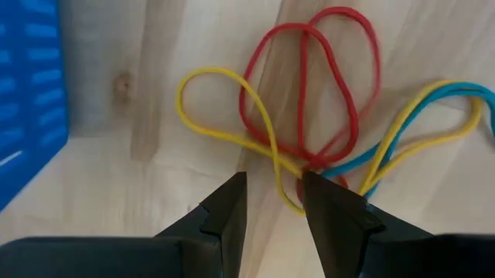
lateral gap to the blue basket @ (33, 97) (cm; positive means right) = -8
